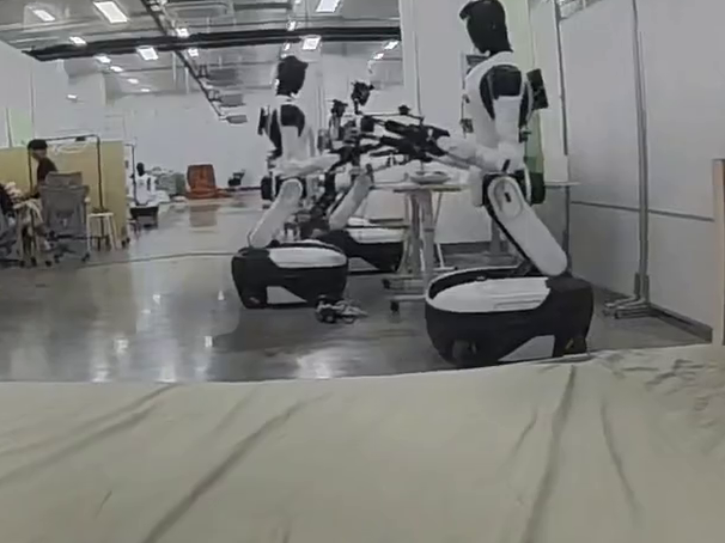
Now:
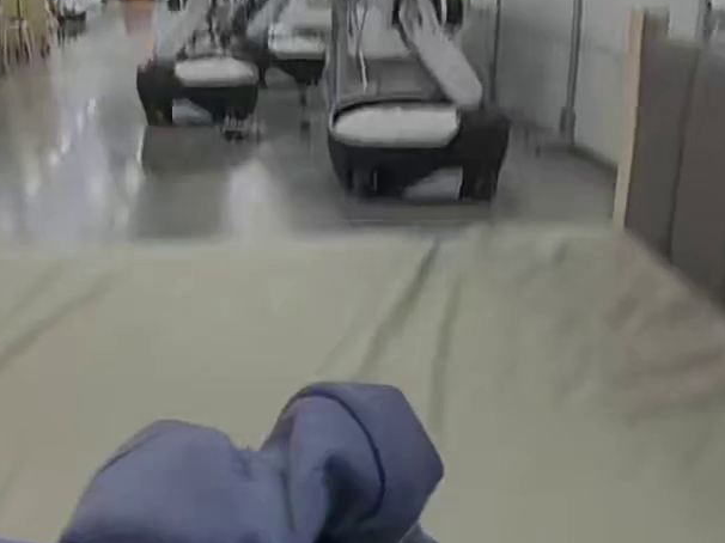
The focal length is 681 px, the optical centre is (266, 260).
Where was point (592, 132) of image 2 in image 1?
[665, 291]
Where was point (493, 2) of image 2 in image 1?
[564, 182]
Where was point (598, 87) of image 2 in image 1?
[670, 246]
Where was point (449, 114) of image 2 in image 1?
[539, 282]
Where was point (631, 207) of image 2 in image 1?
out of view
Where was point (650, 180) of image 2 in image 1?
out of view
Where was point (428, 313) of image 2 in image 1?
[586, 410]
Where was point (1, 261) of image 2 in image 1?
[194, 388]
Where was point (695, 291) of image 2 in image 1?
out of view
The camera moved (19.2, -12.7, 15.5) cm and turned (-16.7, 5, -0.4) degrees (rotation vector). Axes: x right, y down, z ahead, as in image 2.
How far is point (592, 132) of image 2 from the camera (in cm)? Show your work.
Same point in image 1: (665, 291)
Lens distortion: too large to triangulate
Depth by eye ≈ 314.5 cm
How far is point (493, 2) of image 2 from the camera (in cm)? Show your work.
Same point in image 1: (564, 182)
Lens distortion: too large to triangulate
Depth by eye ≈ 417.0 cm
